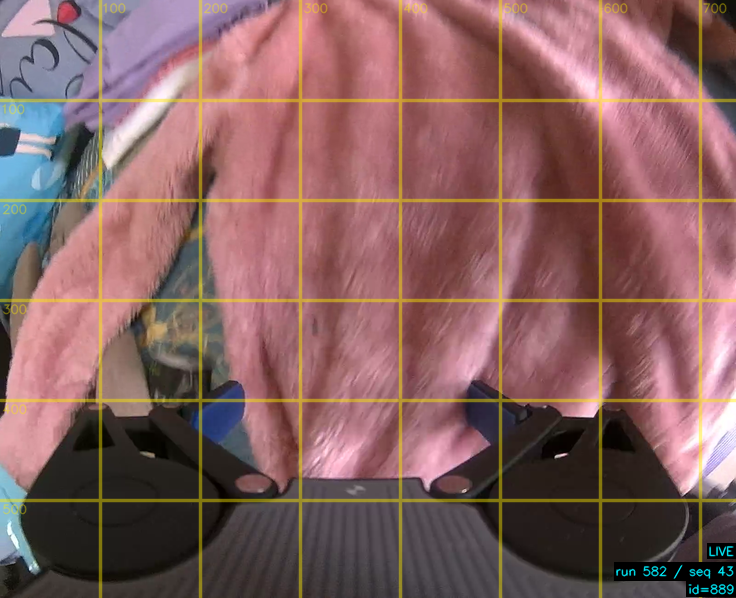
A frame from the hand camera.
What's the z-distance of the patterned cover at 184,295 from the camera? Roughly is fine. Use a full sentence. Relative to the camera, the patterned cover at 184,295 sits at a depth of 24cm.
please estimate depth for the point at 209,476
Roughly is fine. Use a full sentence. From the lens, the point at 209,476 is about 6cm away.
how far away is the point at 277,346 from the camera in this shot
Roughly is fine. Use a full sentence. From where the picture was taken, the point at 277,346 is about 17cm away.
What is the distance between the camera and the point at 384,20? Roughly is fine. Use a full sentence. The camera is separated from the point at 384,20 by 20cm.
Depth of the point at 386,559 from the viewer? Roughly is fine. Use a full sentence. The point at 386,559 has a depth from the camera of 4cm.
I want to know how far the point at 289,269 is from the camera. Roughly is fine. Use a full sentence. Seen from the camera, the point at 289,269 lies at a depth of 18cm.
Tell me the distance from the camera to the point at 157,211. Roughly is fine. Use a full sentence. The point at 157,211 lies at roughly 21cm from the camera.
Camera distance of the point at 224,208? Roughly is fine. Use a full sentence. In camera coordinates, the point at 224,208 has a depth of 20cm.
